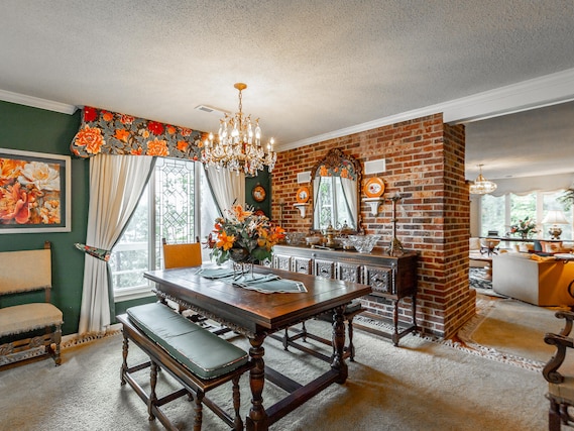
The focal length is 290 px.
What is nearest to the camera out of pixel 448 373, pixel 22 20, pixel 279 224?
pixel 22 20

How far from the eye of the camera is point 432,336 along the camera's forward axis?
126 inches

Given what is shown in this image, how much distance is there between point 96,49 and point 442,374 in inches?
144

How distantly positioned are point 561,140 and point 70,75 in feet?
21.2

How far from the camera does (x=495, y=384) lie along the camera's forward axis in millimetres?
2335

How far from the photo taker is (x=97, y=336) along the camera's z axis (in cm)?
308

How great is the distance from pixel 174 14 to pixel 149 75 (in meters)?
0.87

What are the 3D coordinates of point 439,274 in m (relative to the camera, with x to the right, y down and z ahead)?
(1.61, 0.62, 3.17)

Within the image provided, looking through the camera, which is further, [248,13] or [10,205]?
[10,205]

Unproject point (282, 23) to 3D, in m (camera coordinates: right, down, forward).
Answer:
(-0.03, -1.18, 1.79)

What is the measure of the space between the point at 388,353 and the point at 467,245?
5.77ft

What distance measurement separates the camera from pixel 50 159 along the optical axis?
2.92 meters

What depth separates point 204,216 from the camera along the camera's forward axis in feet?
13.8

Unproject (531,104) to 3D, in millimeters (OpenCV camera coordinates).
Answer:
(2182, -995, 2713)

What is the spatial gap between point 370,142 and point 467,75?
134 centimetres

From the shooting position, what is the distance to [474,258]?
6402mm

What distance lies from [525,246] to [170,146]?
22.7ft

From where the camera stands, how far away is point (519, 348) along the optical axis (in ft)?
9.66

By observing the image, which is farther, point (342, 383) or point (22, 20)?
point (342, 383)

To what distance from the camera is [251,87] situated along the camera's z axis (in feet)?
8.77

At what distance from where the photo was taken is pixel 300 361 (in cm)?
263

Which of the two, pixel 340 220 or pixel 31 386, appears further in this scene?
pixel 340 220

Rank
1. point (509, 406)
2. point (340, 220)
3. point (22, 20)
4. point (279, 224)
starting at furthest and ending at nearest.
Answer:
point (279, 224) → point (340, 220) → point (509, 406) → point (22, 20)
